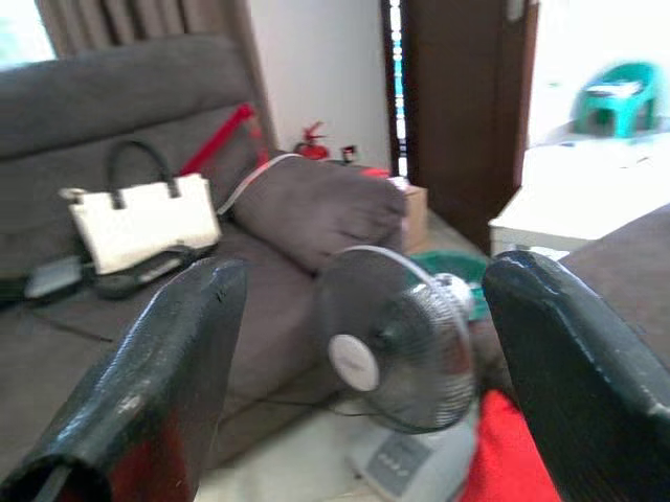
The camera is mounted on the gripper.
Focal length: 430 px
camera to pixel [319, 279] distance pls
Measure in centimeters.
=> Approximately 77.0 cm
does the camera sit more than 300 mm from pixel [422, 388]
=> Yes
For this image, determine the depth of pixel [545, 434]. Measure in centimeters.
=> Approximately 7.8 cm
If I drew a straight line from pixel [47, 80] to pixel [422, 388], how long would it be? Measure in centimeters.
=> Approximately 108.6 cm
